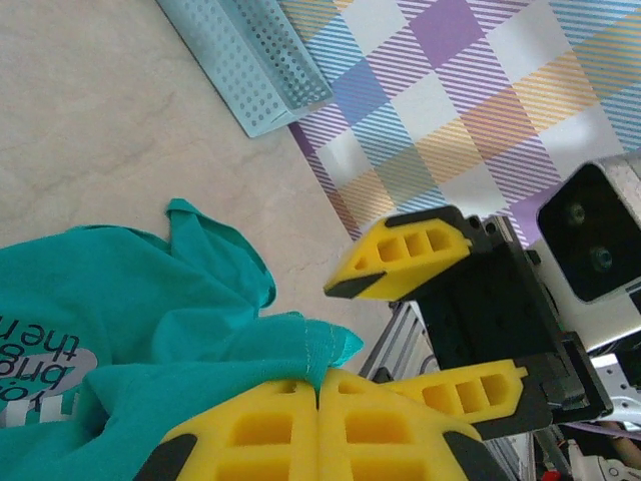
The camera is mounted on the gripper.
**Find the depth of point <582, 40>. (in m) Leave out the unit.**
0.564

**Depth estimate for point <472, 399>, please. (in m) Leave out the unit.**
0.144

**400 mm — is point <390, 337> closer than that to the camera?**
no

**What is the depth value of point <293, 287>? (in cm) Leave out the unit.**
53.6

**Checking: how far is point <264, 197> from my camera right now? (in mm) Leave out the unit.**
569

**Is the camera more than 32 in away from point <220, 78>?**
no

